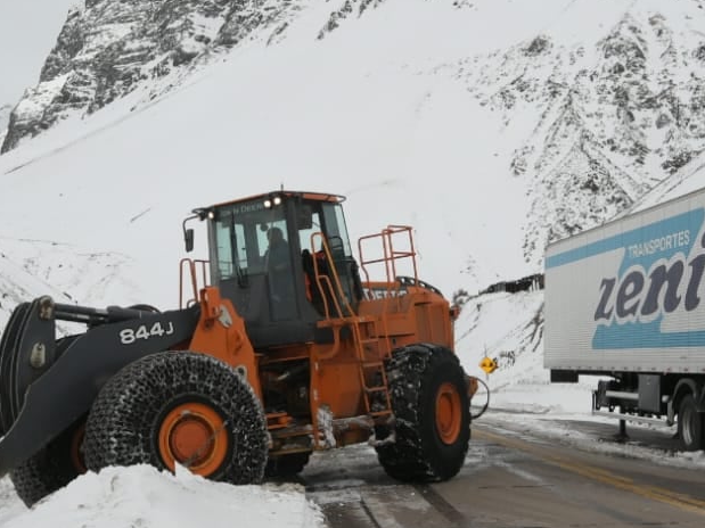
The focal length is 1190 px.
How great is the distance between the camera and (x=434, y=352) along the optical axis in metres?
14.0

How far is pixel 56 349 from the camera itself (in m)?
10.9

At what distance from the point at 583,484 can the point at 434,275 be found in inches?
2383

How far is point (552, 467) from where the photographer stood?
15.5 metres

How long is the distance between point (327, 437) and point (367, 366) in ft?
3.50

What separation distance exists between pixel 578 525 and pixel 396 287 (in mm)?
5288

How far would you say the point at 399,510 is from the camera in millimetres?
11443

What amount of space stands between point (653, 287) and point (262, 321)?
8.47 m

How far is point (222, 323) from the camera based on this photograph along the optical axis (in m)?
11.7

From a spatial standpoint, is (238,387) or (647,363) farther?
(647,363)

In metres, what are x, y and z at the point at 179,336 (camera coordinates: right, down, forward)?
(-1.66, 0.69, 11.47)

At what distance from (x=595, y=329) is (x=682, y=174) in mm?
40857

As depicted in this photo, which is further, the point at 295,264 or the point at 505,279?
the point at 505,279

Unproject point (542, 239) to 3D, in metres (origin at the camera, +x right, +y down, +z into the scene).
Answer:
(12.26, -1.56, 76.37)

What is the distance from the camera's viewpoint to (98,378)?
35.7 ft

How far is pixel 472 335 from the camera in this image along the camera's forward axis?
60.1 metres

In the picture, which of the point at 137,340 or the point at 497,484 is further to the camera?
the point at 497,484

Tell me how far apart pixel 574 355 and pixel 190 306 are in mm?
13261

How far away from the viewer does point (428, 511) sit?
11.3 metres

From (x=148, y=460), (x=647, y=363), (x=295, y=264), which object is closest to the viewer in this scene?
(x=148, y=460)

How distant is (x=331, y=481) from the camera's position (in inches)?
574

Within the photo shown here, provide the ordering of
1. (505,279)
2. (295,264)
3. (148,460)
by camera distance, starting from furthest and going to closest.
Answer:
(505,279) → (295,264) → (148,460)

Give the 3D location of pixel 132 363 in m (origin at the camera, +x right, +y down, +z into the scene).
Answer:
(-2.00, 0.91, 10.92)
